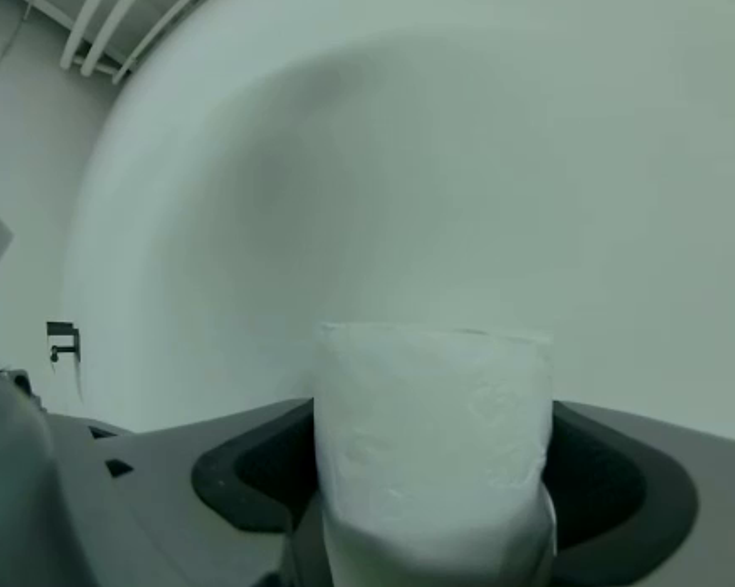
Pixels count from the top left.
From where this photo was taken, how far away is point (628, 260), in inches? Estimated at 3.7in.
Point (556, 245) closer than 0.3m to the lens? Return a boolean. True
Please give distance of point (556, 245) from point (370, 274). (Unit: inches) My estimate is 4.5in.
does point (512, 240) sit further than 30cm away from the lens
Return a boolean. False
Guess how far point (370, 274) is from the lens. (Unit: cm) It's 16.3cm away.
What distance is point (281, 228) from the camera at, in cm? 20.1cm from the camera.
